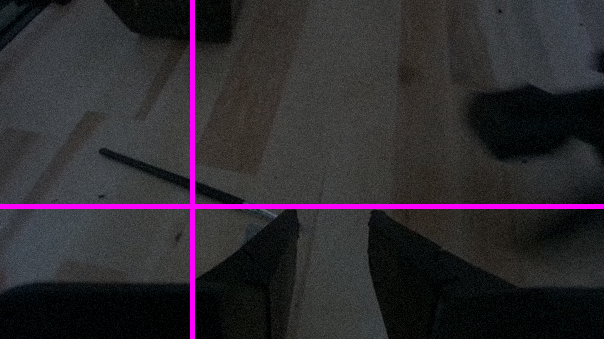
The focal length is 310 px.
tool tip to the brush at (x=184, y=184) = 11.9 cm
